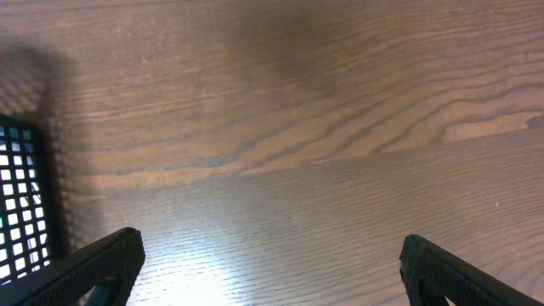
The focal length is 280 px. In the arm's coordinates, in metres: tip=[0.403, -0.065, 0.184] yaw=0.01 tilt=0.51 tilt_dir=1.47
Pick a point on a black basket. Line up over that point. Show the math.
Black basket: pixel (31, 241)
Where the gripper would land: (259, 199)
Offset right in the image: about -0.200 m
Offset up in the image: about -0.034 m
Image right, in the arm's axes = (cos(yaw), sin(yaw)) = (cos(0.01), sin(0.01)) = (1.000, 0.010)
Image up, in the arm's axes = (-sin(yaw), cos(yaw)) = (-0.010, 1.000)
Move = offset right * image right + offset up * image up = -0.200 * (1.000, 0.010) + (-0.034) * (-0.010, 1.000) = (-0.200, -0.036) m
New position = tip + move = (0.403, -0.065) + (-0.200, -0.036) = (0.203, -0.101) m
Distance to move = sqrt((-0.200)^2 + (-0.036)^2) = 0.203 m
Lined up before moving (within 0.02 m)? 0.203 >= 0.02, so no
